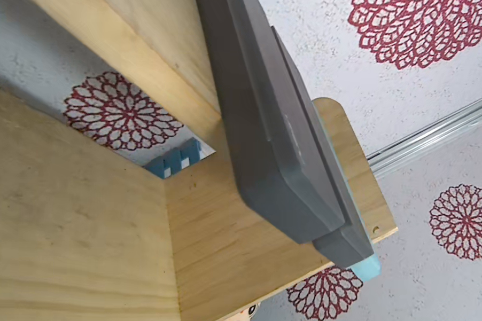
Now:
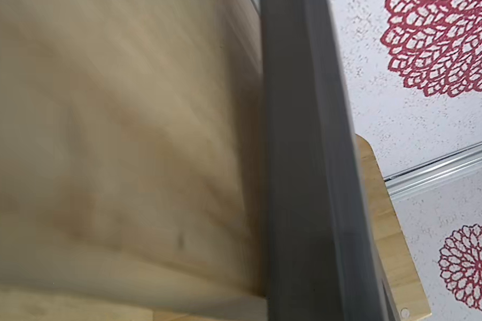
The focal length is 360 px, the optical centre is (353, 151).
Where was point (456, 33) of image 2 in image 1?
[415, 8]
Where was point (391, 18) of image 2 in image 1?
[354, 0]
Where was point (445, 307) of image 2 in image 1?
[438, 260]
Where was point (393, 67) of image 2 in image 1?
[363, 44]
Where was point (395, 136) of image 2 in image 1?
[377, 111]
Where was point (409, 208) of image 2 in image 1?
[399, 177]
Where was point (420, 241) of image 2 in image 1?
[411, 205]
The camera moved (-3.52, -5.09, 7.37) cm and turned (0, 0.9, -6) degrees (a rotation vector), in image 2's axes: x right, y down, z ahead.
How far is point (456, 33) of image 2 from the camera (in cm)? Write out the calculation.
In image 1: (415, 8)
Lens distortion: small, but non-square pixels can throw off triangulation
Depth ≈ 53.3 cm
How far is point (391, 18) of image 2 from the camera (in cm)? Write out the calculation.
In image 1: (354, 0)
Lens distortion: small, but non-square pixels can throw off triangulation
Depth ≈ 47.9 cm
